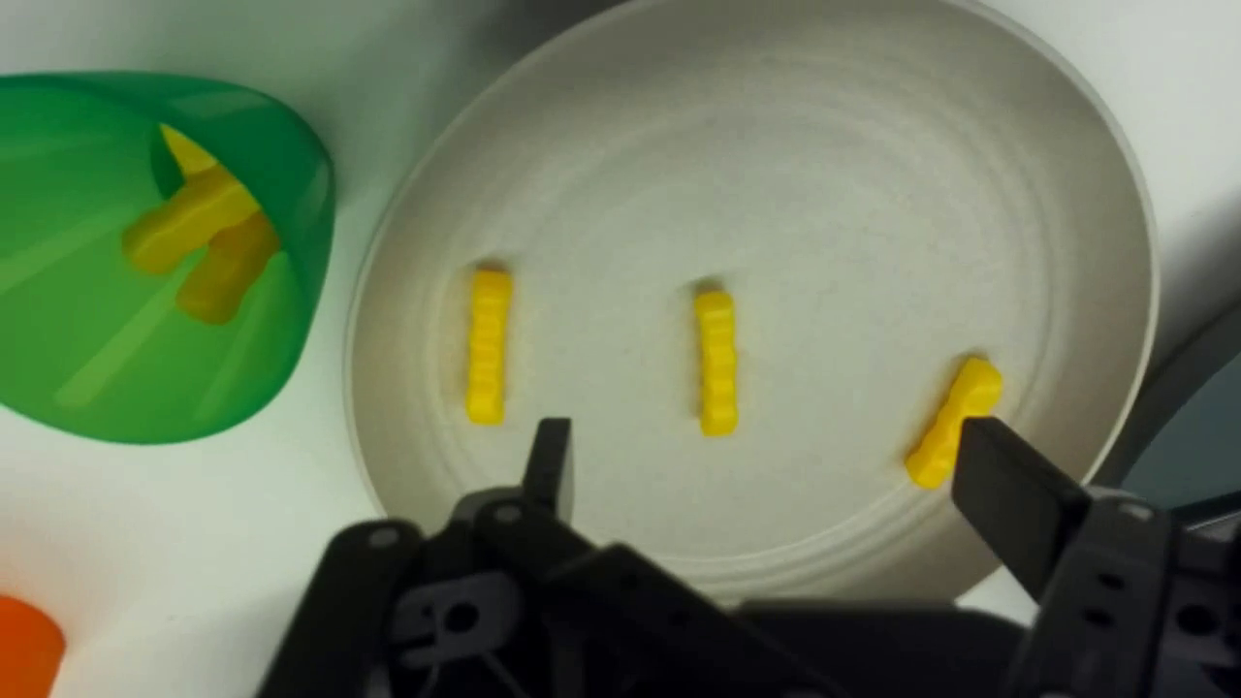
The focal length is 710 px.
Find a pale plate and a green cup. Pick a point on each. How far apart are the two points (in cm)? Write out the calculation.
Pale plate: pixel (842, 156), depth ≈ 21.4 cm
Green cup: pixel (127, 374), depth ≈ 17.0 cm
Offset in the image plane ≈ 19.5 cm
Depth offset = 21.4 - 17.0 = 4.4 cm
Total distance = sqrt(offset in the image plane^2 + depth offset^2) = sqrt(19.5^2 + 4.4^2) = 20.0 cm
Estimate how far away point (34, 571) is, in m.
0.272
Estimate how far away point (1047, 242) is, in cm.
22.4
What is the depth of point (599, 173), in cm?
21.0
